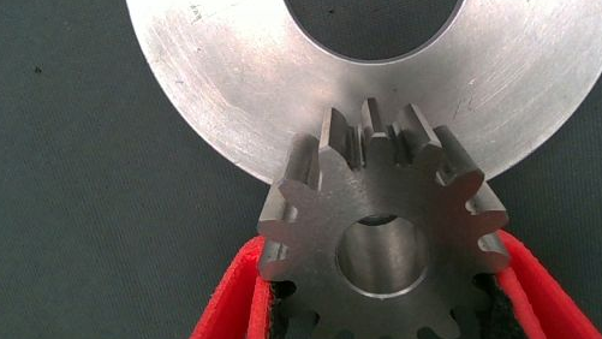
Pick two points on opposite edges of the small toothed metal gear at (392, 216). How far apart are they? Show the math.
True span ≈ 4.3 cm
Endpoints: (314, 332), (450, 131)
Span in the image = sqrt((450 - 314)^2 + (332 - 131)^2) = 243 px
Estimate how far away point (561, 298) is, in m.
0.069
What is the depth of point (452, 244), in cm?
7.4
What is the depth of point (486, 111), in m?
0.136
